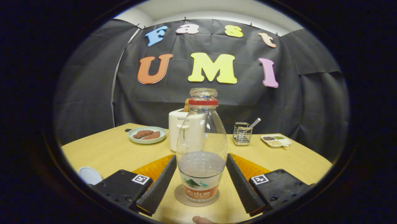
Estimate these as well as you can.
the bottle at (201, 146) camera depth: 11 centimetres
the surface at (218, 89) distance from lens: 65 centimetres
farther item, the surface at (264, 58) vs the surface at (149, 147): the surface at (264, 58)
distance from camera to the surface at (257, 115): 65 centimetres
